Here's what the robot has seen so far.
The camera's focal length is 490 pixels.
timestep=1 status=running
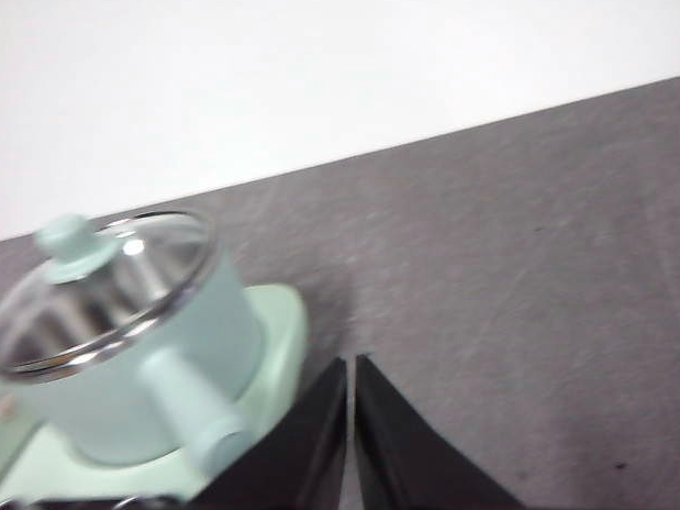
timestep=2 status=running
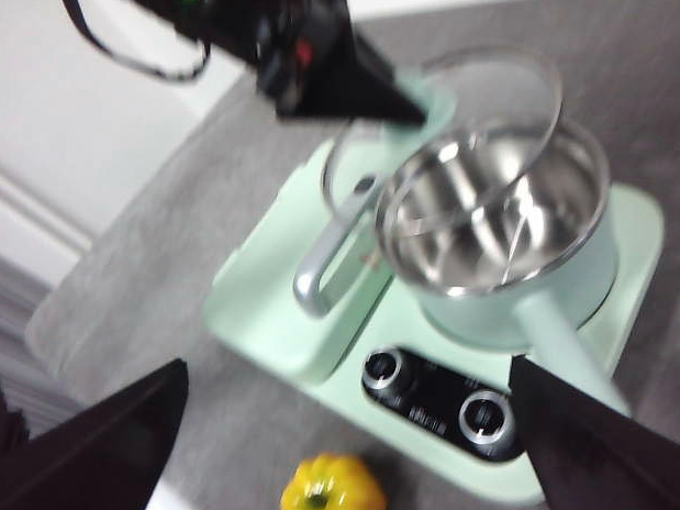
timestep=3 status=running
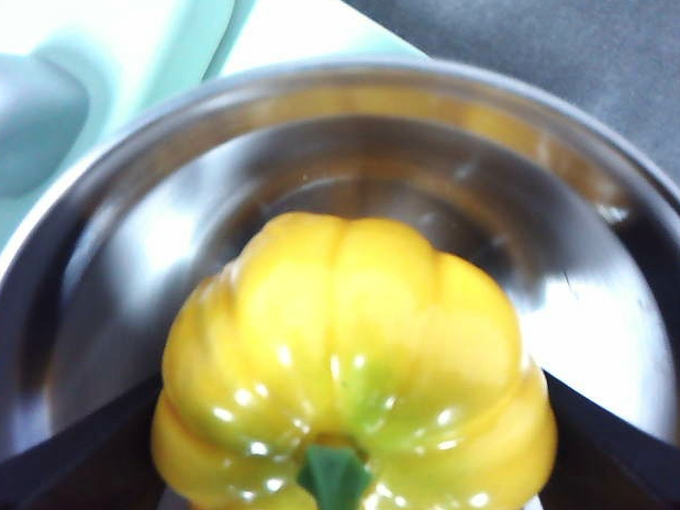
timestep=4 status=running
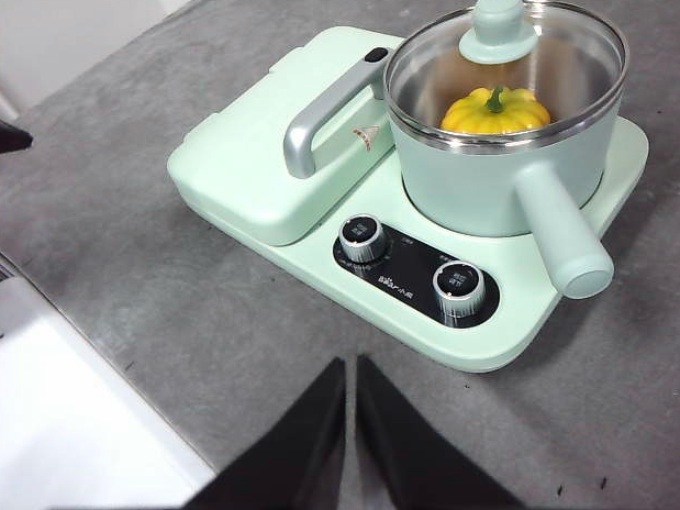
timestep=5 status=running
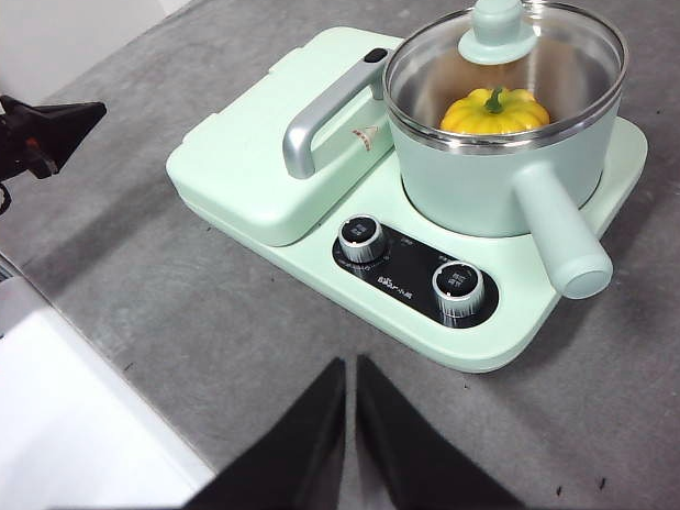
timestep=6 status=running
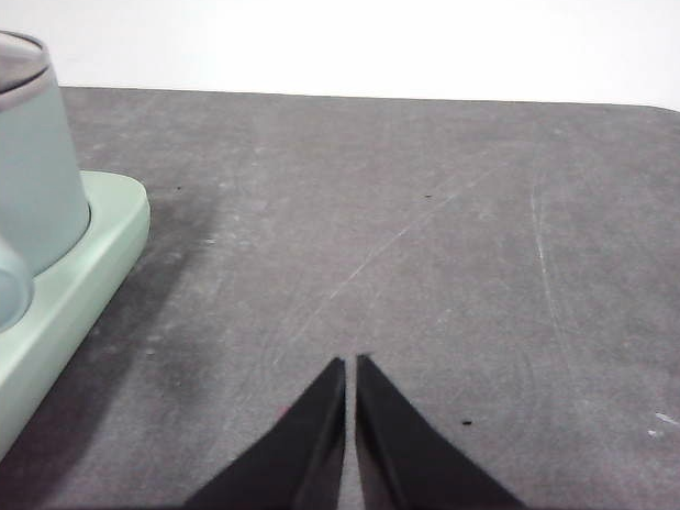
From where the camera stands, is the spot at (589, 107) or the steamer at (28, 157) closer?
The steamer at (28, 157)
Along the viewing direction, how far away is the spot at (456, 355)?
28.9 centimeters
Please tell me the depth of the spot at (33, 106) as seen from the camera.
23.2 centimeters
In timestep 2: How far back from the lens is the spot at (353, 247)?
42.9 centimeters
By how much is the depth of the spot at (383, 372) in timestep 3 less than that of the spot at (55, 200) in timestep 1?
82.8 centimeters
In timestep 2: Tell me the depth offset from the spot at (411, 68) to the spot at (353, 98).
-42.7 centimeters
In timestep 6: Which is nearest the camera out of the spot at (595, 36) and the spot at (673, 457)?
The spot at (673, 457)
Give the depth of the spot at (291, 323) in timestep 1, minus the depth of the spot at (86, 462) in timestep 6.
14.9 centimeters
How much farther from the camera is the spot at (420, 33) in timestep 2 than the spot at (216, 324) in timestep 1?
48.3 centimeters
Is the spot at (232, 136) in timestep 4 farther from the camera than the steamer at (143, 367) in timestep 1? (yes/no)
Yes
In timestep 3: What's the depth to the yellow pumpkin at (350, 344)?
7.5 centimeters
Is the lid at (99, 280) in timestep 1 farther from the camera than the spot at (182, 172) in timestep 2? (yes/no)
No
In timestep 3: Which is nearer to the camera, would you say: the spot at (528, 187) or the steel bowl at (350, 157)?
The spot at (528, 187)
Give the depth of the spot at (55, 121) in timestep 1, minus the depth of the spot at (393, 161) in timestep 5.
38.0 centimeters
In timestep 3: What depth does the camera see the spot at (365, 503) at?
7.6 centimeters
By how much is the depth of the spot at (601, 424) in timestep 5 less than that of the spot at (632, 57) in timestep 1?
32.1 centimeters
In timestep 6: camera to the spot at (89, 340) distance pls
29.3 centimeters
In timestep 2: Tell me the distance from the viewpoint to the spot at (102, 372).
65.4 centimeters
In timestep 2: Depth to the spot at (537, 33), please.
64.3 centimeters
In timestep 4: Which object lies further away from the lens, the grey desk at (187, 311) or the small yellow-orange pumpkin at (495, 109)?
The grey desk
